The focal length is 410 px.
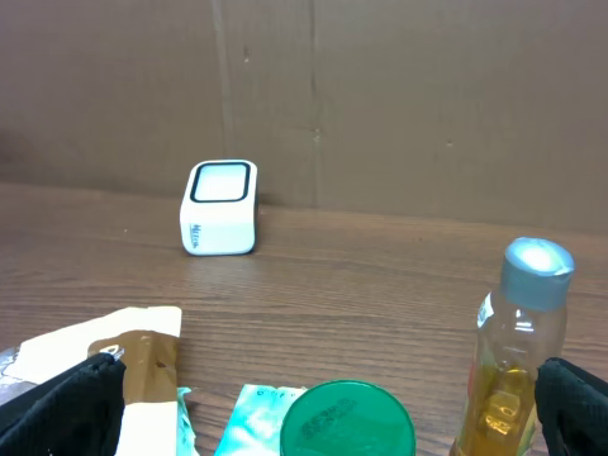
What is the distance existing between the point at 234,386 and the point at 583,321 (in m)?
0.333

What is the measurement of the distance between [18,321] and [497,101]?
0.597m

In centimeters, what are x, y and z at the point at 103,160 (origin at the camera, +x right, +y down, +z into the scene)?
(-35.0, -11.9, 75.1)

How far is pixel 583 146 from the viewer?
505 mm

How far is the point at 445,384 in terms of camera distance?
32.0 centimetres

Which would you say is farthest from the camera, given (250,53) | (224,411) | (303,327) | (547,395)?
(250,53)

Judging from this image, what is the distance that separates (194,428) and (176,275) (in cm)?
22.1

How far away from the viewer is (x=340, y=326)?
1.290 feet

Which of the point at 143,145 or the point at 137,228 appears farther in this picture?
the point at 143,145

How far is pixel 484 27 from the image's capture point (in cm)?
48.5

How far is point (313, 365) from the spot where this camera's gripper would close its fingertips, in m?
0.267

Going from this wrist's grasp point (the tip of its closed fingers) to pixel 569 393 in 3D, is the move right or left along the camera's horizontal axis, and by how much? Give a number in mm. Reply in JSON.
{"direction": "right", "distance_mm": 45}

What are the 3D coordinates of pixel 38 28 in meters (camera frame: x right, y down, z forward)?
(-0.418, -0.316, 0.683)

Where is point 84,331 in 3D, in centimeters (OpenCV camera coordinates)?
(-16.8, 8.0, 33.1)

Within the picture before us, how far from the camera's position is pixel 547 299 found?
0.182 meters

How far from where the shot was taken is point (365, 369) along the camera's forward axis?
342 millimetres

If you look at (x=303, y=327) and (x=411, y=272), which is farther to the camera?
(x=411, y=272)

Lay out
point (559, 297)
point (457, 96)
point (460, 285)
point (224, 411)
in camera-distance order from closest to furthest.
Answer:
point (559, 297)
point (224, 411)
point (460, 285)
point (457, 96)

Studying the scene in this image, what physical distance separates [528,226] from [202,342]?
1.543 feet

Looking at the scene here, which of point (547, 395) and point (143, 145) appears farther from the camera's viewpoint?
point (143, 145)

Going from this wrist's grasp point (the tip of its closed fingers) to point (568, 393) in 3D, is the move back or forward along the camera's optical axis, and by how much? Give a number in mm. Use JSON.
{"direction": "back", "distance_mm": 17}

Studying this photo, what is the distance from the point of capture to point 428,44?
51.4 centimetres

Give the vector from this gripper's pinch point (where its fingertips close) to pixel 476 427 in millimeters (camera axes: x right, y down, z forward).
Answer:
(88, 76, 124)

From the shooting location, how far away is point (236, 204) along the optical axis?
0.517 metres

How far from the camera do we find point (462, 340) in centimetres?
36.6

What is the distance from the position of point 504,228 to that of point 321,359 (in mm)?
367

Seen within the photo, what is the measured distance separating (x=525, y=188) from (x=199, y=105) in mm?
498
